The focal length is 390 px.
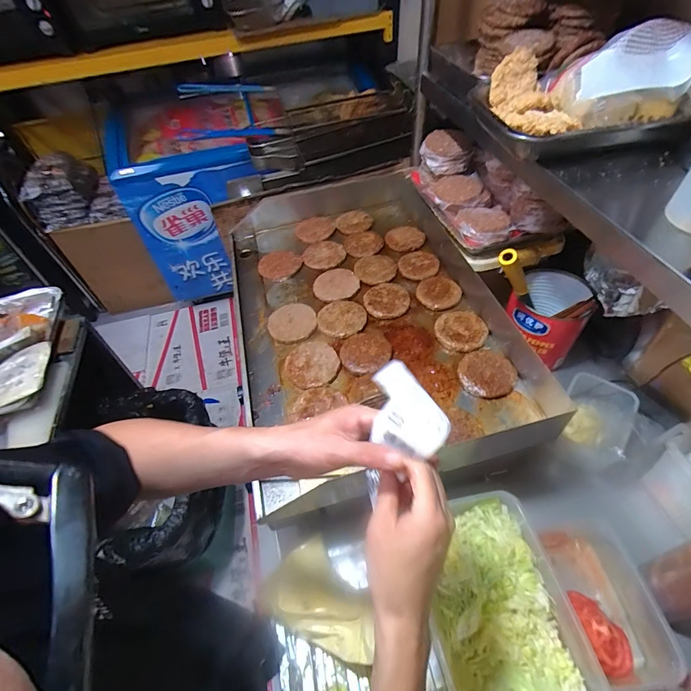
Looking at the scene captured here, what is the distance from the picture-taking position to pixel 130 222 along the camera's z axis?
1.611m

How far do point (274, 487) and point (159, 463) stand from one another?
236 millimetres

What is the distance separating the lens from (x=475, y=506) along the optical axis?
23.95 inches

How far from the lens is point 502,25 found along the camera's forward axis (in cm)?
66.8

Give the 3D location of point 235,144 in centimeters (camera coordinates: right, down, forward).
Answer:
(-39.1, -71.2, 138.1)

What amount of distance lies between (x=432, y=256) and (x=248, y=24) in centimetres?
105.8

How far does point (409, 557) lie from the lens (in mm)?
302

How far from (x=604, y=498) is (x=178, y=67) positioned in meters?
1.738

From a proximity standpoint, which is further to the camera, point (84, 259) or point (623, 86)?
point (84, 259)

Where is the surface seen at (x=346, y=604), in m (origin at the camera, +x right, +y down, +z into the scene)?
(0.001, 0.364, 0.548)

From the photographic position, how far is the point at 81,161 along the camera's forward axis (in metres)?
1.741

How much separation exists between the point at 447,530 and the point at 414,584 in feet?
0.155

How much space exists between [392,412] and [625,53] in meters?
0.555

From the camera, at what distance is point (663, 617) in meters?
0.528

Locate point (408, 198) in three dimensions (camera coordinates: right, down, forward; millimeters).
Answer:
(157, -368, 976)

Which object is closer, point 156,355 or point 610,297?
point 610,297

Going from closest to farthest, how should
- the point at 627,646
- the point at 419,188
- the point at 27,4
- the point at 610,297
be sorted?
the point at 627,646 → the point at 610,297 → the point at 419,188 → the point at 27,4

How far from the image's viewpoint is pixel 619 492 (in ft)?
2.275

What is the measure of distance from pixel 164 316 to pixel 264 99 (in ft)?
3.569

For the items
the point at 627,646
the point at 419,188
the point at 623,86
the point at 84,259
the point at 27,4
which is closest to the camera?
the point at 623,86

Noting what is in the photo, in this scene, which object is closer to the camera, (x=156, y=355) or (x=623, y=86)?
(x=623, y=86)

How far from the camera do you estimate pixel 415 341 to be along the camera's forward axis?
73.7 cm

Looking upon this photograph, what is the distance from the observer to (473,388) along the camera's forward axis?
25.45 inches
